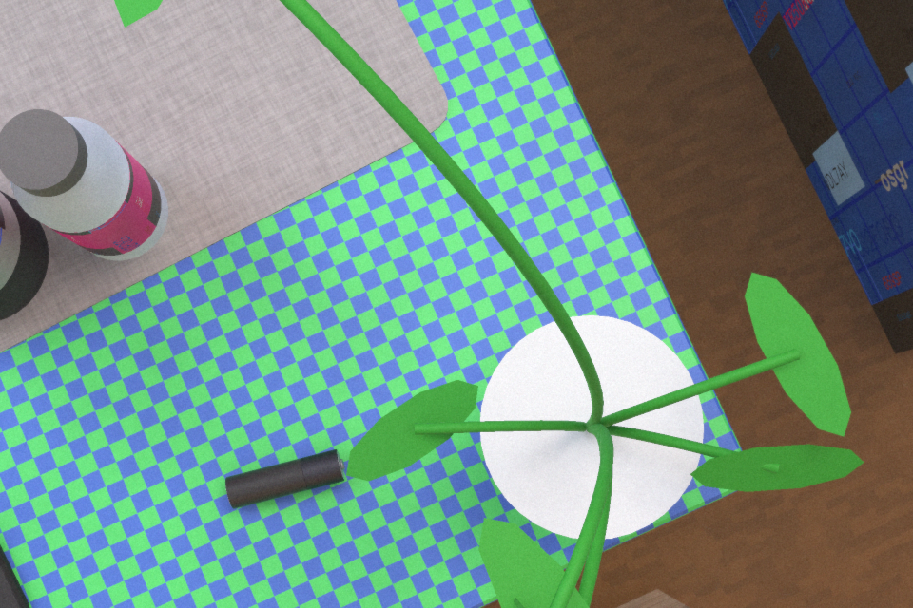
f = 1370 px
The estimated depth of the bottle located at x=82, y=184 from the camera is 514 mm.
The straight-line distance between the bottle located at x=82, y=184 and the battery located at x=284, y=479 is 157 mm.
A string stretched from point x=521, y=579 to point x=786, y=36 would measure 1008 mm.
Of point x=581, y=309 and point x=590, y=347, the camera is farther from point x=581, y=309.
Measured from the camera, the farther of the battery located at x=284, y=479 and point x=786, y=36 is point x=786, y=36.
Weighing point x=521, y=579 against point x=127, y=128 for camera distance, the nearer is point x=521, y=579.
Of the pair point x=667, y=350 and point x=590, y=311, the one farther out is point x=590, y=311.
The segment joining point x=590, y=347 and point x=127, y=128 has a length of 241 mm.
